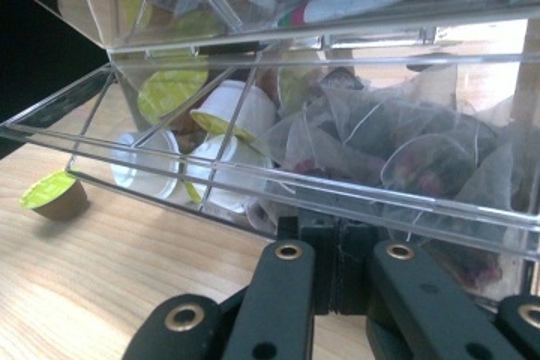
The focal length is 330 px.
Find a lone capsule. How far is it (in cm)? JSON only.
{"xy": [53, 195], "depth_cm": 28.5}
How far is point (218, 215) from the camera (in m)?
0.15
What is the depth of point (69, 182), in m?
0.29
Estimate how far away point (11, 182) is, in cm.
41.2
